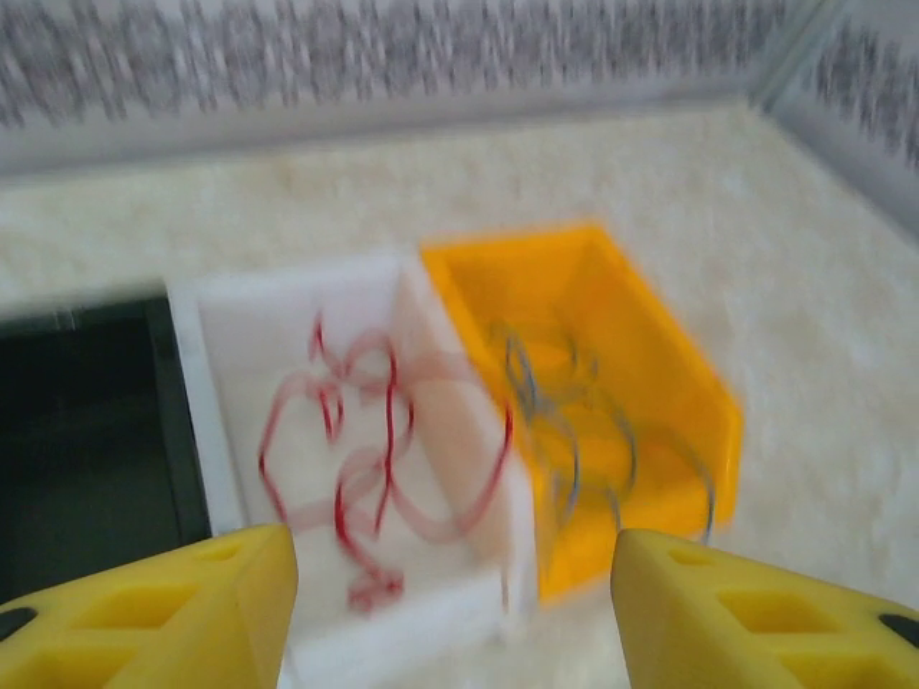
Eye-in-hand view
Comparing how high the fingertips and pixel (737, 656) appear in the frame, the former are higher.
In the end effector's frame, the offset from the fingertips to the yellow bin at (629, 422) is 10.6 cm to the right, 11.7 cm down and 21.7 cm forward.
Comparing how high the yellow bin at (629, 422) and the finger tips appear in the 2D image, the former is higher.
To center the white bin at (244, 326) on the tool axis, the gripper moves 10.4 cm to the left and 4.1 cm down.
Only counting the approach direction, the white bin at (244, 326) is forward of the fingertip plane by 18.7 cm.
